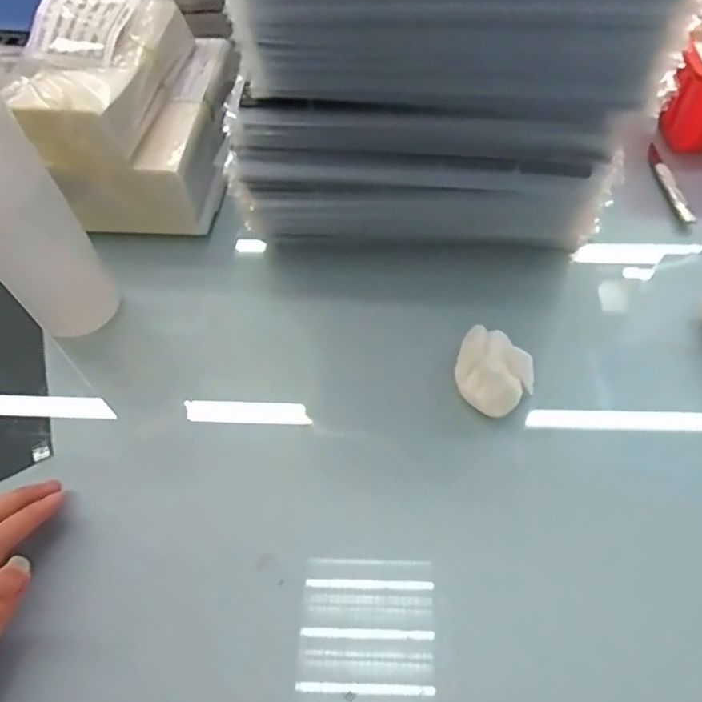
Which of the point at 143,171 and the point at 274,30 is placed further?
the point at 143,171

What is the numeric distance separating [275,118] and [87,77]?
0.129 m

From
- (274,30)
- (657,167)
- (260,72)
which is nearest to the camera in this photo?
(274,30)

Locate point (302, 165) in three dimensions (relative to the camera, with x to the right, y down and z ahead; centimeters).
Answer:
(-3.4, -13.7, 41.4)

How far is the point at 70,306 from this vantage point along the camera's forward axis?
0.447 m

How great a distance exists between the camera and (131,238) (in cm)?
49.8

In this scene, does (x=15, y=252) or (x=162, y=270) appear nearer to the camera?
(x=15, y=252)

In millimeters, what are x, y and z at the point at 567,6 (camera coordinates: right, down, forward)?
(127, -202, 321)

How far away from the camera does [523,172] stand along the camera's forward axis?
394 mm

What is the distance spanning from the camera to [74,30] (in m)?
0.447

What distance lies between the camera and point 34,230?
1.283 feet

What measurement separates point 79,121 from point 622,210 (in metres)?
0.443

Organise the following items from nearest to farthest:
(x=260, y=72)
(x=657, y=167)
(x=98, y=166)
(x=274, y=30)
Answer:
(x=274, y=30) → (x=260, y=72) → (x=98, y=166) → (x=657, y=167)

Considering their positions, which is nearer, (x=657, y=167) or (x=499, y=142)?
(x=499, y=142)

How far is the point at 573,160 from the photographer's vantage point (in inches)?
15.21

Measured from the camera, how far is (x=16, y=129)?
1.104ft

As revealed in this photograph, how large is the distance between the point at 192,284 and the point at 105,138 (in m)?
0.131

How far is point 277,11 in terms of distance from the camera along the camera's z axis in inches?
13.02

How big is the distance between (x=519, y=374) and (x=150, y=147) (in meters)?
0.337

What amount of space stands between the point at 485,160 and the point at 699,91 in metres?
0.250

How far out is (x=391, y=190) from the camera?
0.419m

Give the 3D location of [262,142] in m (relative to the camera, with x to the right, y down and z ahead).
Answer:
(-0.063, -0.152, 0.412)

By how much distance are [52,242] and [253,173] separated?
14.7 centimetres
